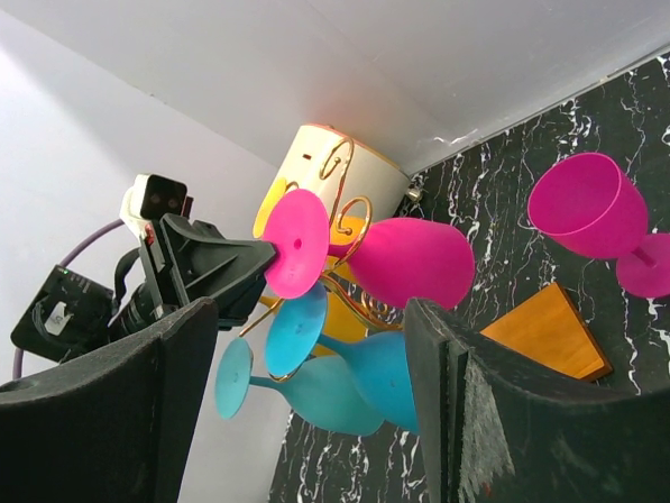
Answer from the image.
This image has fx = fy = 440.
- How far off is the spot at (506, 256) from whoever took this picture? (in millimeters) A rough figure will do.
- 634 mm
- What's the z-distance of the spot at (113, 49) from the camera? (in millimeters) A rough figure will do.
- 854 mm
- Is distance camera to the spot at (495, 176) smaller than 480 mm? Write 1 for yes and 0 for no.
- 0
- what is distance between the spot at (495, 176) and the spot at (506, 256)
(in millimeters) A rough figure will do.
- 159 mm
- Find the distance between the spot at (315, 192) and the camera. (in millimeters) A rough figure will do.
- 764 mm
- Depth estimate for the spot at (480, 172), please. (in millimeters) A rough figure will do.
- 759 mm
